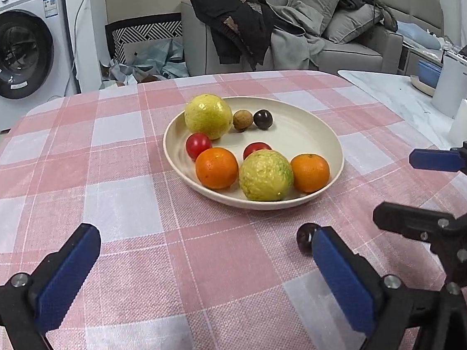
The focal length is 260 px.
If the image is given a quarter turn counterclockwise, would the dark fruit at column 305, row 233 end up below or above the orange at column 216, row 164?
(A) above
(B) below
A

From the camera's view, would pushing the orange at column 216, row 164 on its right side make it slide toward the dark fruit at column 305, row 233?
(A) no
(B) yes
A

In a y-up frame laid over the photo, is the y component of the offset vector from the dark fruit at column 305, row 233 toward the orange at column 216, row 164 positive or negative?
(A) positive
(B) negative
A

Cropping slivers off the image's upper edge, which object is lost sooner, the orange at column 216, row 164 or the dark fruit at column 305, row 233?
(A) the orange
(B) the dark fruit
A

